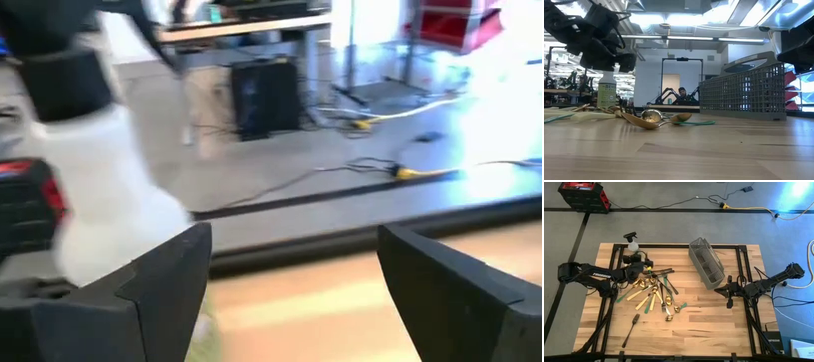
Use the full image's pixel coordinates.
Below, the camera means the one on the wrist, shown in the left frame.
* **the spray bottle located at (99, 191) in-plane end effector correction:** left 79 millimeters, up 4 millimeters
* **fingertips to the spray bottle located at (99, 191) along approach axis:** 34 millimeters
